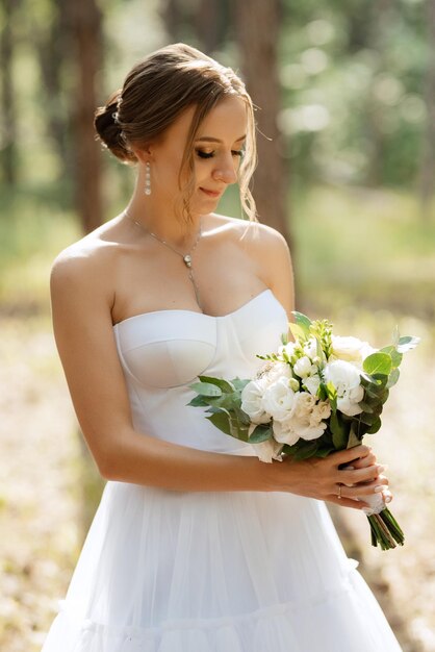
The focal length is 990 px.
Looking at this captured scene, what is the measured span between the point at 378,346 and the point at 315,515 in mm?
7684

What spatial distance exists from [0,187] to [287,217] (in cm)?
1992

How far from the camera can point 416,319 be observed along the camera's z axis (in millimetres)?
11828

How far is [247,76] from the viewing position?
8.48m

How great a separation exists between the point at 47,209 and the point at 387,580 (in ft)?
61.3

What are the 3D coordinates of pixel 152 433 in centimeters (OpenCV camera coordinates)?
(-19, 31, 284)

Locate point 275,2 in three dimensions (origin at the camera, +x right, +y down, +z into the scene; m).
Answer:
(0.48, -2.71, 8.29)

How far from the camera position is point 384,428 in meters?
7.98

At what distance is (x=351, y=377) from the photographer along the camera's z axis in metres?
2.34

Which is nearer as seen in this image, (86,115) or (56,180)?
(86,115)

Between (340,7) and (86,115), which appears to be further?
(340,7)

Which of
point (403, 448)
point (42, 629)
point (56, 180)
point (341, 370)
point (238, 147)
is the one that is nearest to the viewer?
point (341, 370)

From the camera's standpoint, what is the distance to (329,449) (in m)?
2.43

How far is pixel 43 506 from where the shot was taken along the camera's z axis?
6660mm

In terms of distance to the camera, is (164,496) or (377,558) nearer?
(164,496)

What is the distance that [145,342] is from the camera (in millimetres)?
2719

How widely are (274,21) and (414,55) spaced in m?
18.6

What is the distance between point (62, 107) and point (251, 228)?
23.3 meters

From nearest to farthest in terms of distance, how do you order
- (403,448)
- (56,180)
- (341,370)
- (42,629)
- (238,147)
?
(341,370) < (238,147) < (42,629) < (403,448) < (56,180)

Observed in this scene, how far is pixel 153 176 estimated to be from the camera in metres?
2.85

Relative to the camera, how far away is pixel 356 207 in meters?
21.8

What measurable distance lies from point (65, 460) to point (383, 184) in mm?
22401

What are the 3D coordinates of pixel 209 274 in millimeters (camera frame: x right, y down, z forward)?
(-23, -154, 2957)
